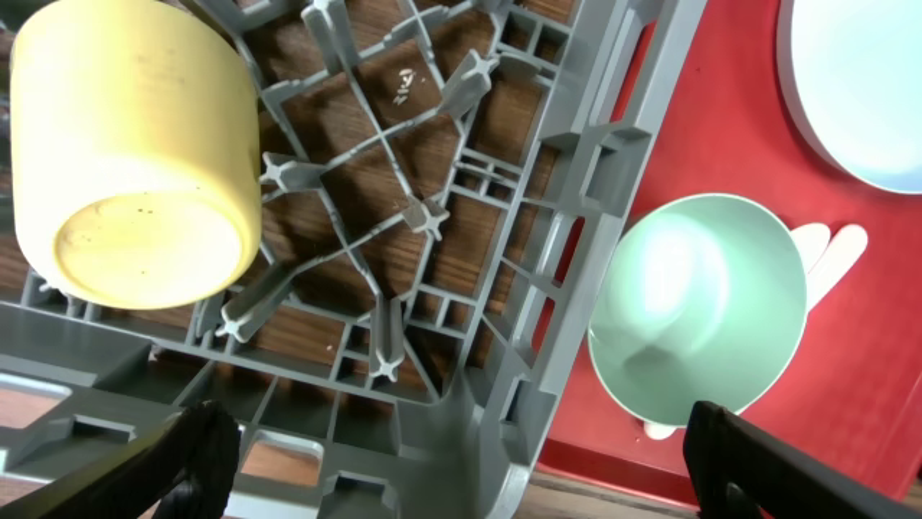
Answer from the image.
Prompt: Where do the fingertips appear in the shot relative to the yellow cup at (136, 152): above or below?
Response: The fingertips appear below the yellow cup at (136, 152) in the shot.

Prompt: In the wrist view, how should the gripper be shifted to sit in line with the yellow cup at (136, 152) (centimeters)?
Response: Adjust 8.0 cm to the left and 4.6 cm up.

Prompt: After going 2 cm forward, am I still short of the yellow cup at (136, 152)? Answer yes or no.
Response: yes

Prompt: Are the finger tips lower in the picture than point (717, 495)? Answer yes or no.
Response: No.

